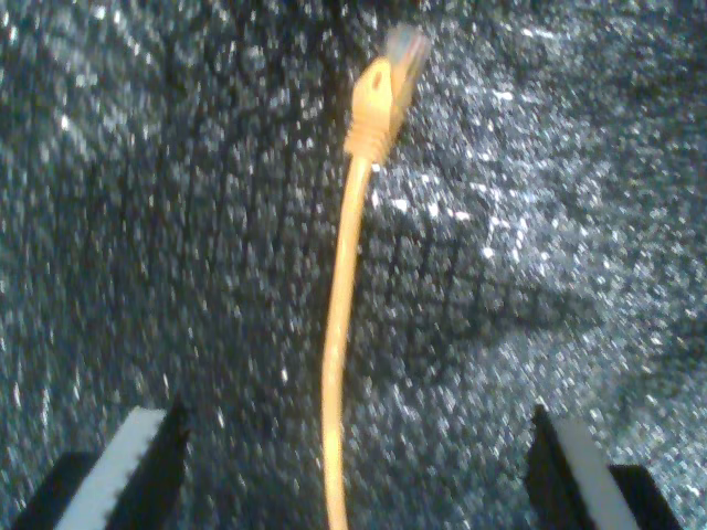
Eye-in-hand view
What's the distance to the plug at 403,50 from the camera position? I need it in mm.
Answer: About 190 millimetres
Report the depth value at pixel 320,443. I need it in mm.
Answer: About 218 millimetres
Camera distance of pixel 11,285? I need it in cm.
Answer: About 20.6 centimetres
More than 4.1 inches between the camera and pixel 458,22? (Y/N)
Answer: Y
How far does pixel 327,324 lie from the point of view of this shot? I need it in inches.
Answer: About 8.2 inches
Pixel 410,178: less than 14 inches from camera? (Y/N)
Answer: Y
